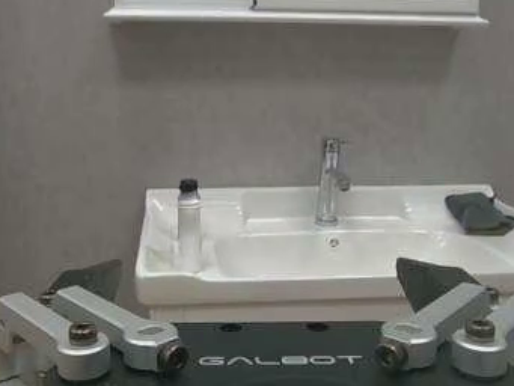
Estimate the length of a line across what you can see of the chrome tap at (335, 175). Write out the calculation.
Physical size ≈ 19.1 cm
Opposite edges: (330, 225), (339, 139)
Size in pixels = √((339 − 330)² + (225 − 139)²) = 86 px
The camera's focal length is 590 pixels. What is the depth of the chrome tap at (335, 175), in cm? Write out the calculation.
Distance = focal length × physical size ÷ size in pixels = 590 × 19.1 ÷ 86 = 131.0 cm
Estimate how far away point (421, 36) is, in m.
1.326
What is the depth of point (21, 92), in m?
1.260
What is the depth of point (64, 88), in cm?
126.7
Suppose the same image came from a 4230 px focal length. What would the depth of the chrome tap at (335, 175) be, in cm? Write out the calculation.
Distance = focal length × physical size ÷ size in pixels = 4230 × 19.1 ÷ 86 = 939.5 cm
